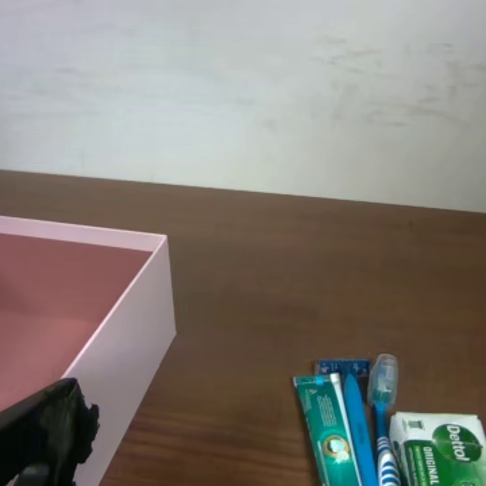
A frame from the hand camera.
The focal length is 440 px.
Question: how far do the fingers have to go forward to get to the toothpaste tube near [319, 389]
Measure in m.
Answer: About 0.164m.

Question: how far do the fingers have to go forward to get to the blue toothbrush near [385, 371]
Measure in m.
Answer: About 0.170m.

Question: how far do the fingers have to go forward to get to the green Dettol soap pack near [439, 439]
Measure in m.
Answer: About 0.110m.

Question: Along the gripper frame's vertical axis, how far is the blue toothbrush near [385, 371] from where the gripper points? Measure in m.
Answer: 0.139m down.

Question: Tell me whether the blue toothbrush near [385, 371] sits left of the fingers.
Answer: No.

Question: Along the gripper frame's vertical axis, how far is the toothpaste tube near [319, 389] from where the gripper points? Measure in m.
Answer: 0.150m down.

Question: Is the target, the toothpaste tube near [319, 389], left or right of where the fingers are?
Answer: Right.

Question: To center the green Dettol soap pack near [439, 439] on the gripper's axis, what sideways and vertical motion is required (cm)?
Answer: 8.2cm right, then 13.7cm down.

